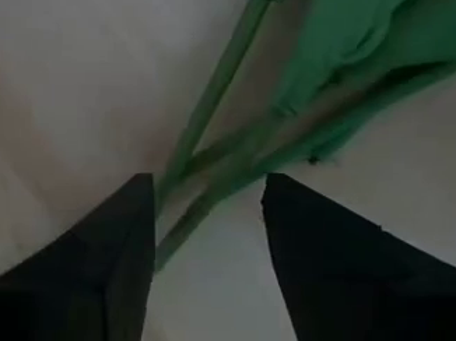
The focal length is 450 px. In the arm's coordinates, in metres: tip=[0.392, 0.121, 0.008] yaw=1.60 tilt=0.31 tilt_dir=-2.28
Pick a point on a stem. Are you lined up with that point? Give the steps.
Stem: pixel (211, 189)
Where the gripper would land: (220, 176)
Gap right in the picture ≈ -0.002 m
Gap up in the picture ≈ -0.004 m
Picture right, in the arm's axes = (cos(yaw), sin(yaw)) = (cos(1.60), sin(1.60)) = (-0.029, 1.000)
Picture up, in the arm's axes = (-sin(yaw), cos(yaw)) = (-1.000, -0.029)
Move = gap right × picture right + gap up × picture up = -0.002 × (-0.029, 1.000) + (-0.004) × (-1.000, -0.029) = (0.004, -0.002) m
Goal = tip + move = (0.392, 0.121) + (0.004, -0.002) = (0.396, 0.119) m
Distance to move = √(0.004² + (-0.002)²) = 0.004 m
Lined up (within 0.02 m)? 0.004 < 0.02, so yes
